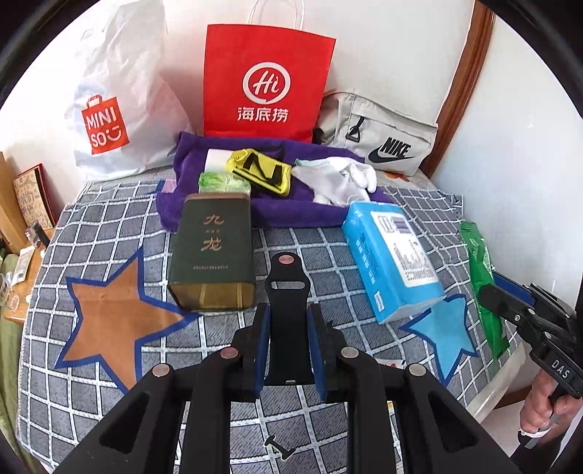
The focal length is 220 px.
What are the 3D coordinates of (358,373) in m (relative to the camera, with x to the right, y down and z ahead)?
(0.025, 0.042, 0.067)

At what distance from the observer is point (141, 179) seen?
1.074 ft

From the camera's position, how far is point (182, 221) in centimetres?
21.4

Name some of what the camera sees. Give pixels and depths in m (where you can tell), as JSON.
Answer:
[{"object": "blue tissue pack", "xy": [391, 260], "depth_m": 0.237}, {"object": "white Miniso bag", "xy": [116, 101]}, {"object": "grey Nike pouch", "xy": [382, 135], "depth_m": 0.426}, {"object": "dark green tin box", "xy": [213, 255], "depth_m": 0.193}, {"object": "yellow-black cloth", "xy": [261, 171], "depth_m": 0.333}, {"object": "green tissue pack", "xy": [223, 182], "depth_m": 0.300}]

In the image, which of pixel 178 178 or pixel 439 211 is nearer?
pixel 178 178

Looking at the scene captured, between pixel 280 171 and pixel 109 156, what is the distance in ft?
0.994

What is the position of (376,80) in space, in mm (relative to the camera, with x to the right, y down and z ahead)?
(236, -462, 433)

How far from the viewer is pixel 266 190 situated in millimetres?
323

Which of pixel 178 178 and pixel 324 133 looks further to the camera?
pixel 324 133

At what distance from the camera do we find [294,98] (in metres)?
0.351

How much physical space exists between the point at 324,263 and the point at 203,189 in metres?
0.192

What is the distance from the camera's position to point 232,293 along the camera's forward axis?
0.198 metres

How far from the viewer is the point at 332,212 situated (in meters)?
0.307

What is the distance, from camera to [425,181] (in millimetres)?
559

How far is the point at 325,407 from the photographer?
18.0 centimetres

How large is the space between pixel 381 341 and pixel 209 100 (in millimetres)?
468

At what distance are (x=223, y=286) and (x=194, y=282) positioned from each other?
0.084 feet

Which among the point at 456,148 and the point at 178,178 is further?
the point at 456,148
